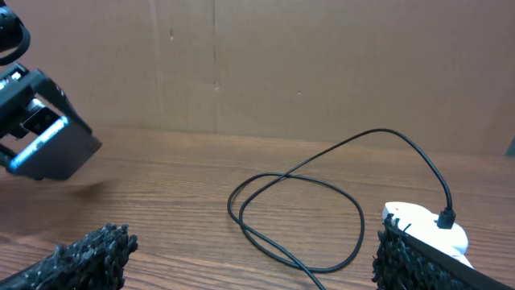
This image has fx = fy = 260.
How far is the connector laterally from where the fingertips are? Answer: right by 0.20 metres
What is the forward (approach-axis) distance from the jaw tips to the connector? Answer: around 0.15 metres
